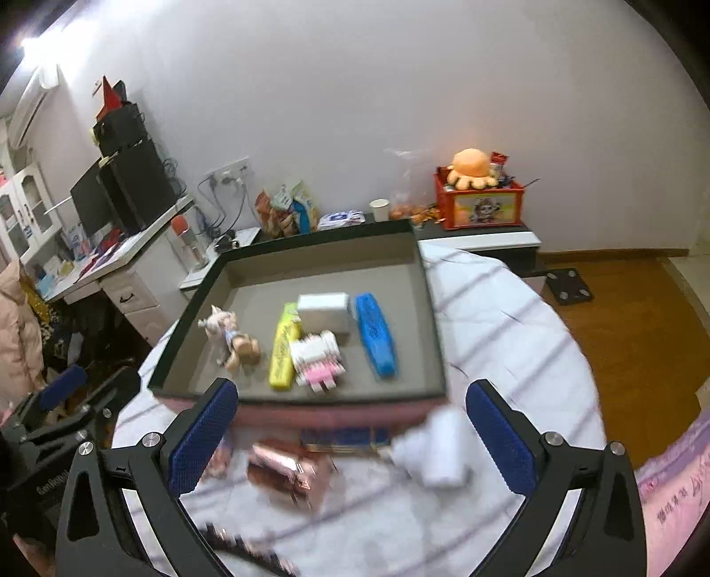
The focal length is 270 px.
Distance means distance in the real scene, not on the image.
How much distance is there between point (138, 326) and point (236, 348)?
3.791 feet

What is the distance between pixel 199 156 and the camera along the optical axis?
1.005 m

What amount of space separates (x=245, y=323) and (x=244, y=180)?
1.022 meters

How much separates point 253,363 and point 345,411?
0.475 feet

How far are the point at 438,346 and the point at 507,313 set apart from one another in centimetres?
11.8

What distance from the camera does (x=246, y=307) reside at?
1.172 ft

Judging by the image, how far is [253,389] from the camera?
10.18 inches

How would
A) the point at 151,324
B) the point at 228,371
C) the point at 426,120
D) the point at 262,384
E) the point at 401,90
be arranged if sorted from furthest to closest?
the point at 151,324
the point at 426,120
the point at 401,90
the point at 228,371
the point at 262,384

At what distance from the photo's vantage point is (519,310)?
25.6cm

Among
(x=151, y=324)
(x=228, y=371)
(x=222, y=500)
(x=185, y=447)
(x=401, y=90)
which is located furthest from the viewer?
(x=151, y=324)

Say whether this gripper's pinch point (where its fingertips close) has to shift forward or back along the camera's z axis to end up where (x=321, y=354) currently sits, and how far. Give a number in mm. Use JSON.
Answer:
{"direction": "forward", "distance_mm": 110}

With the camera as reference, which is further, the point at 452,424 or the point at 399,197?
the point at 399,197

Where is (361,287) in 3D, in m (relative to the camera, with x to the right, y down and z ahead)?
(0.014, -0.021, 0.336)

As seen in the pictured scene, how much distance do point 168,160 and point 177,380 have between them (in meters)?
1.294

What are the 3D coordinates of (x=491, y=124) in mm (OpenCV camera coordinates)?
(576, -735, 829)

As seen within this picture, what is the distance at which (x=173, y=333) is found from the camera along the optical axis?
0.269 metres

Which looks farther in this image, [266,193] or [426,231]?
[266,193]

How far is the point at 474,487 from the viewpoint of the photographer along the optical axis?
15.3 cm

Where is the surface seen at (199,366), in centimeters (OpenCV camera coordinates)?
(-18.5, 7.7, 29.5)

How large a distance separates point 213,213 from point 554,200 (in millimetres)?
1709

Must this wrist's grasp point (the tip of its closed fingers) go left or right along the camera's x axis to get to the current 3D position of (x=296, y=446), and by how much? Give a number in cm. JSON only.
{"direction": "left", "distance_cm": 4.1}

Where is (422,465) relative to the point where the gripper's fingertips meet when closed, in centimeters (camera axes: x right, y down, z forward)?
(4.5, 6.6, 1.9)

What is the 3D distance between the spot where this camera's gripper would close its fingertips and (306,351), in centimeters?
12.3

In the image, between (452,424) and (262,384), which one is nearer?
(452,424)

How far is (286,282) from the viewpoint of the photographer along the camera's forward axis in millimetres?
377

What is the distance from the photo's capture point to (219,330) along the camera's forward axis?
27.5 cm

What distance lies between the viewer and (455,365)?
0.765ft
